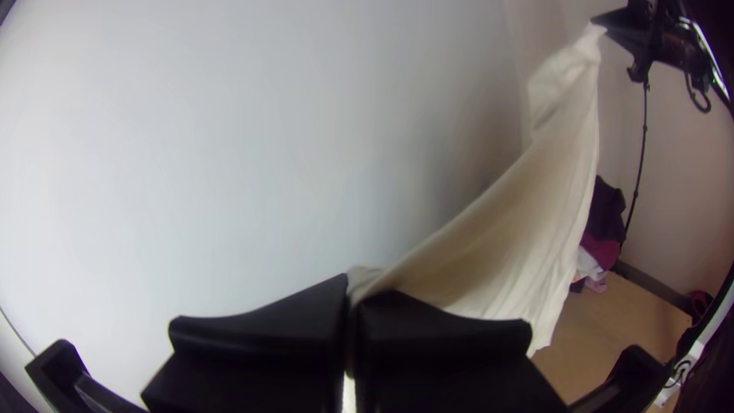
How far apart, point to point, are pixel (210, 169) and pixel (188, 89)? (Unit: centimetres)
Roughly 14.6 centimetres.
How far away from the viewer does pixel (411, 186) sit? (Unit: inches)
It's 24.1 inches away.
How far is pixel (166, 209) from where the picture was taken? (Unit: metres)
Estimated at 0.385 metres.
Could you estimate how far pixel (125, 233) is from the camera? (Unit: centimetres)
35.5 centimetres, roughly.
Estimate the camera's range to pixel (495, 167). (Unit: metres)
It's roughly 0.758 metres from the lens.
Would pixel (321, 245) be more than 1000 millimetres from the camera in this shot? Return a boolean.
False
